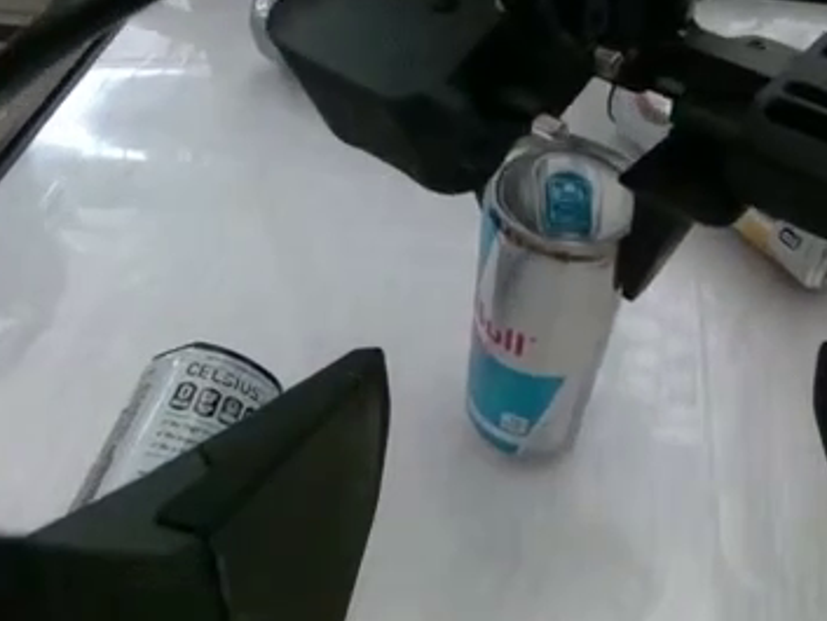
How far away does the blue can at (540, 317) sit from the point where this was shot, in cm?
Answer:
The camera is 25.0 cm from the blue can at (540, 317).
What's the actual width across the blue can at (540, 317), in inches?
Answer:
1.9 in or so.
